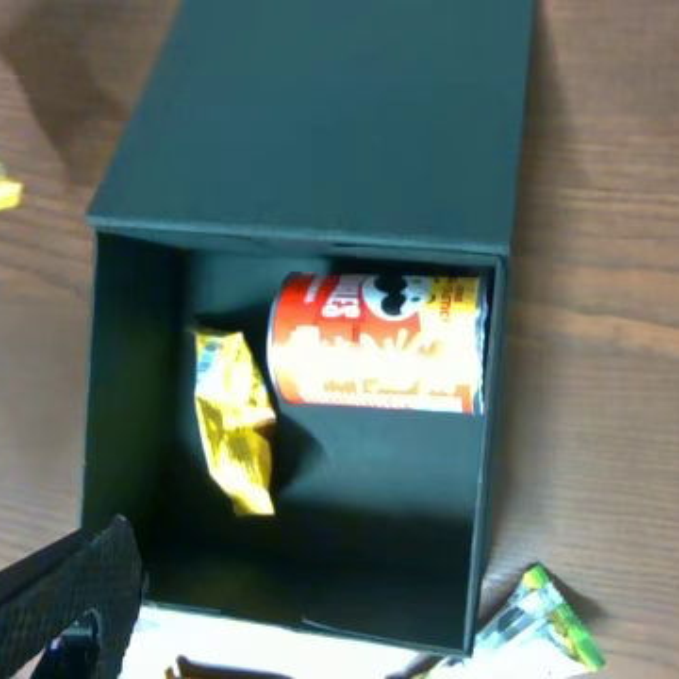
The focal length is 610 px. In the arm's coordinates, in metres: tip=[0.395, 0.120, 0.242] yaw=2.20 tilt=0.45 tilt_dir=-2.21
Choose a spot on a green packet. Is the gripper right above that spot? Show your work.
Green packet: at (534, 642)
Going straight down, the gripper lands at: (485, 415)
Offset right in the picture: about 0.025 m
Offset up in the picture: about -0.127 m
Picture right, in the arm's axes = (cos(yaw), sin(yaw)) = (cos(2.20), sin(2.20)) = (-0.589, 0.808)
Picture up, in the arm's axes = (-sin(yaw), cos(yaw)) = (-0.808, -0.589)
Move = offset right * picture right + offset up * picture up = 0.025 * (-0.589, 0.808) + (-0.127) * (-0.808, -0.589) = (0.088, 0.095) m
Goal = tip + move = (0.395, 0.120) + (0.088, 0.095) = (0.483, 0.215) m
Length of the move = sqrt(0.088^2 + 0.095^2) = 0.129 m
Lined up (within 0.02 m)? 0.129 >= 0.02, so no
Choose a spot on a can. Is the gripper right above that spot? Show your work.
Can: at (376, 332)
Going straight down, the gripper lands at: (485, 415)
Offset right in the picture: about -0.049 m
Offset up in the picture: about 0.036 m
Picture right, in the arm's axes = (cos(yaw), sin(yaw)) = (cos(2.20), sin(2.20)) = (-0.589, 0.808)
Picture up, in the arm's axes = (-sin(yaw), cos(yaw)) = (-0.808, -0.589)
Move = offset right * picture right + offset up * picture up = -0.049 * (-0.589, 0.808) + 0.036 * (-0.808, -0.589) = (0.000, -0.061) m
Goal = tip + move = (0.395, 0.120) + (0.000, -0.061) = (0.395, 0.059) m
Length of the move = sqrt(0.000^2 + (-0.061)^2) = 0.061 m
Lined up (within 0.02 m)? 0.061 >= 0.02, so no
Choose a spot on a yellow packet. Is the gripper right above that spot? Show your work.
Yellow packet: at (236, 414)
Going straight down, the gripper lands at: (485, 415)
Offset right in the picture: about -0.137 m
Offset up in the picture: about -0.009 m
Picture right, in the arm's axes = (cos(yaw), sin(yaw)) = (cos(2.20), sin(2.20)) = (-0.589, 0.808)
Picture up, in the arm's axes = (-sin(yaw), cos(yaw)) = (-0.808, -0.589)
Move = offset right * picture right + offset up * picture up = -0.137 * (-0.589, 0.808) + (-0.009) * (-0.808, -0.589) = (0.088, -0.105) m
Goal = tip + move = (0.395, 0.120) + (0.088, -0.105) = (0.483, 0.015) m
Length of the move = sqrt(0.088^2 + (-0.105)^2) = 0.137 m
Lined up (within 0.02 m)? 0.137 >= 0.02, so no
